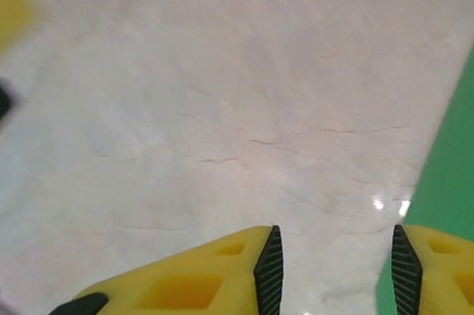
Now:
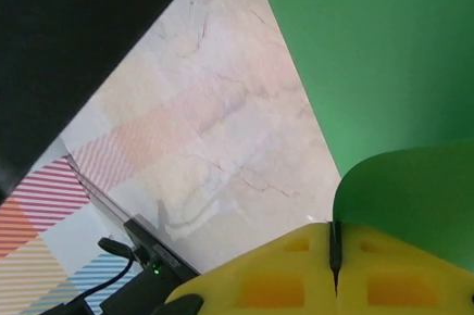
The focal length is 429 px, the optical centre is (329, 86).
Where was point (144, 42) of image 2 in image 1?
[290, 208]
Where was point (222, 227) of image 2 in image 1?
out of view
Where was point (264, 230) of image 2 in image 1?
out of view
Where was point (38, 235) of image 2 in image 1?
out of view
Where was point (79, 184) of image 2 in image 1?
out of view
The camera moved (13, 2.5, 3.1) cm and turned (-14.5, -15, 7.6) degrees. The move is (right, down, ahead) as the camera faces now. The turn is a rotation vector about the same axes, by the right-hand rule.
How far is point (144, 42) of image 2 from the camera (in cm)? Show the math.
Match in image 1: (290, 208)
Lens distortion: small
Corrected for the turn = (290, 208) rotated by (14.5, 15, -7.6) degrees = (412, 93)
Shift in x = 412 − 144 = 268 px
Pixels from centre = 412 − 329 = 83 px
Depth = (focal length × move right − pixels from centre × move ahead) ÷ shift = (429 × 13 − 83 × 3.1) ÷ 268 = (5577 − 257.3) ÷ 268 = 5319.7 ÷ 268 = 19.8 cm
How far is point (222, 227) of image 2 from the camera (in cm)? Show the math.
Match in image 1: out of view, so can't triangulate
Depth ≈ 25.1 cm
